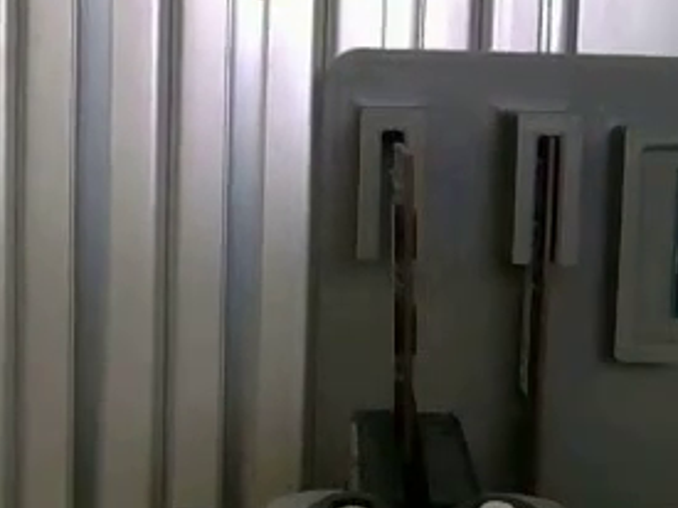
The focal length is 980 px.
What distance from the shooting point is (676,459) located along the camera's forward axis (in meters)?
0.26

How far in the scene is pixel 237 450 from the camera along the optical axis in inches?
10.43

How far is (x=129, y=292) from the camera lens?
0.845 feet

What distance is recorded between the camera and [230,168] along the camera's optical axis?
0.829ft

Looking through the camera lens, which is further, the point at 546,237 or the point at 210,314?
the point at 210,314

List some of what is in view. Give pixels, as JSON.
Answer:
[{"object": "ram", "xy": [403, 289]}]

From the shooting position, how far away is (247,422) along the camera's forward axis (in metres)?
0.26

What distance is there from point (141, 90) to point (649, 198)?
0.428 ft

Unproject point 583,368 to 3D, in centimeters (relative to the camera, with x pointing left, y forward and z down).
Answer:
(-6.2, 25.2, 2.9)

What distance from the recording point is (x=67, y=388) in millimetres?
261

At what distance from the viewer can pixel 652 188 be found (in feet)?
0.78

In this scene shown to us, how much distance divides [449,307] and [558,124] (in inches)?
2.19

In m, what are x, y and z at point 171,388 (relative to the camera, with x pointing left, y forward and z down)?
(0.045, 0.262, 0.035)

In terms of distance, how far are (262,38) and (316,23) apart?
0.047 feet

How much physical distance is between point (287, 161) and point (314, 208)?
0.01 meters

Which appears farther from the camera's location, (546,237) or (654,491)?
(654,491)

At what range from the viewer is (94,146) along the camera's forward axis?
252 millimetres
